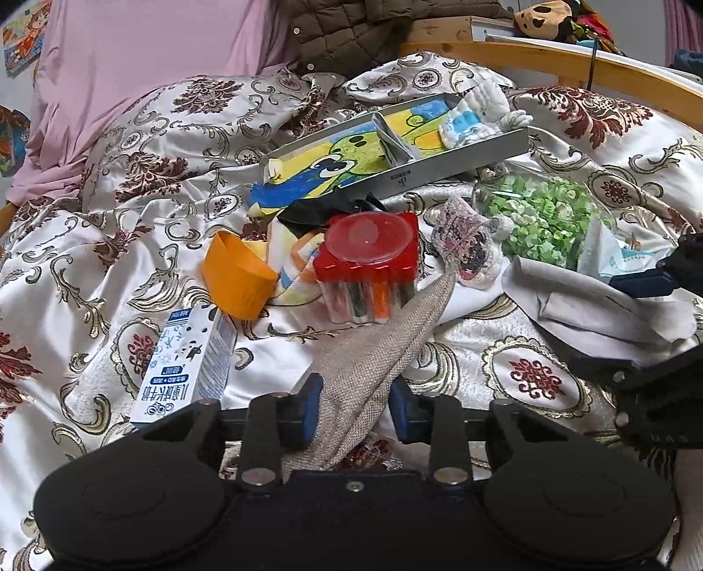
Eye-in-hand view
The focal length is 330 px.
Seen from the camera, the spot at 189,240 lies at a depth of forty-two centimetres.
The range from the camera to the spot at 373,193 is thirty-seven centimetres.
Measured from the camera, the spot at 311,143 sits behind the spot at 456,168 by nineteen centimetres.
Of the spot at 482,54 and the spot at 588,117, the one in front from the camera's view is the spot at 588,117.
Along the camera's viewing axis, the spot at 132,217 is forty-six centimetres out.
